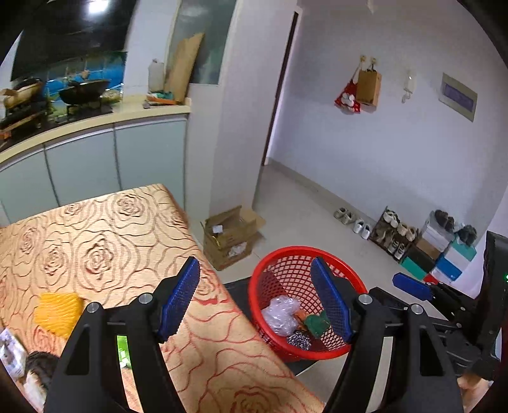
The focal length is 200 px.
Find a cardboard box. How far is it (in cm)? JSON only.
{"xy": [229, 235], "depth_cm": 96.7}
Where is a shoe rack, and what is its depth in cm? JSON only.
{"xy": [396, 232], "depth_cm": 133.8}
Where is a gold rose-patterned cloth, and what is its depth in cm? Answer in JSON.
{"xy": [105, 235], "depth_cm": 26.1}
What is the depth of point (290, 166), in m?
2.250
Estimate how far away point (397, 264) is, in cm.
132.3
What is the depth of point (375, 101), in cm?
124.3
